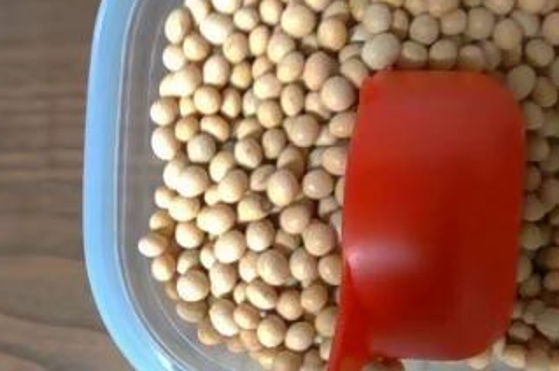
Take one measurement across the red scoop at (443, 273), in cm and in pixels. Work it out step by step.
Actual size ≈ 3.2 cm
Edges: (343, 262), (514, 281)
Size in the image = √((514 - 343)² + (281 - 262)²) = 172 px
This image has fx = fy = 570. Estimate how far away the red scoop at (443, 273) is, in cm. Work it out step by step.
Distance from the camera = focal length · actual size / size in the image = 570 · 3.2 / 172 = 10.6 cm
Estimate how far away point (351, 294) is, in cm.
10.4
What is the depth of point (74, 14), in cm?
20.2
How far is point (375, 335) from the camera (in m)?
0.108
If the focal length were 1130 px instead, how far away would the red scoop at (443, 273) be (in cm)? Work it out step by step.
Distance from the camera = focal length · actual size / size in the image = 1130 · 3.2 / 172 = 21.0 cm
